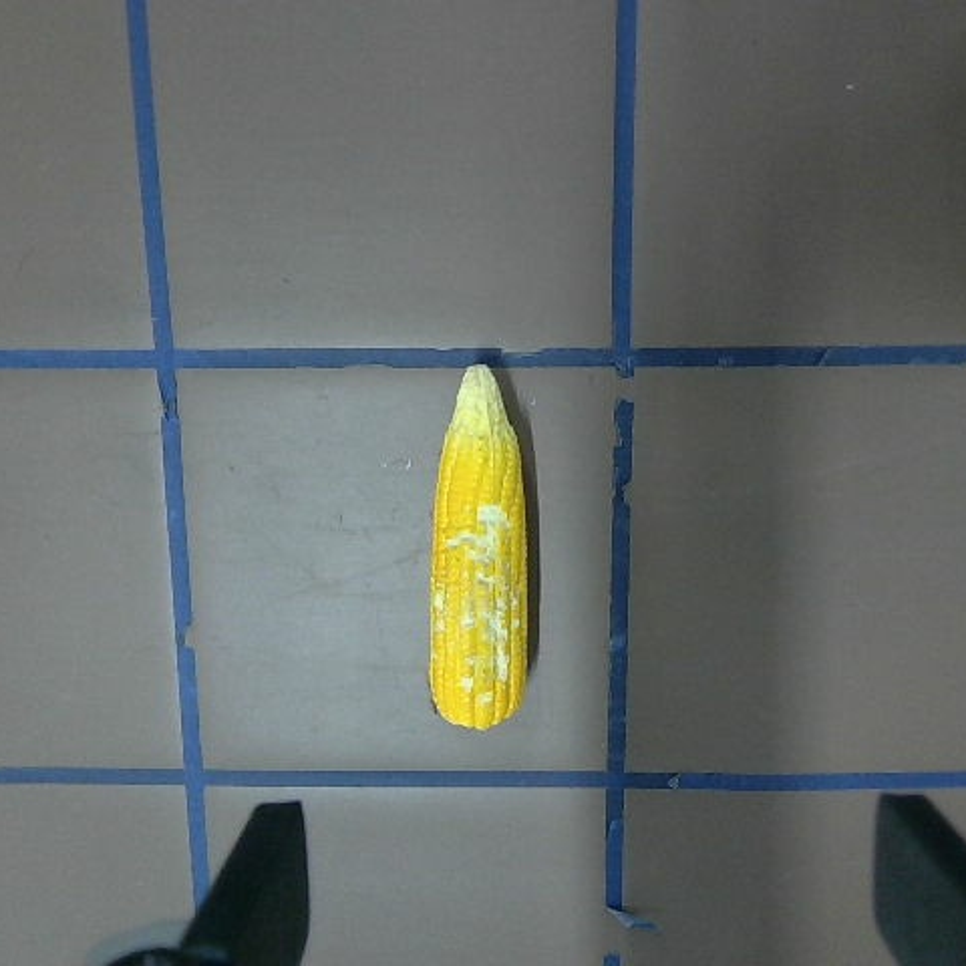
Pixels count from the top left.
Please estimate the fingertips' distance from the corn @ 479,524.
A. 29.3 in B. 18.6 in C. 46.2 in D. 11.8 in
D.
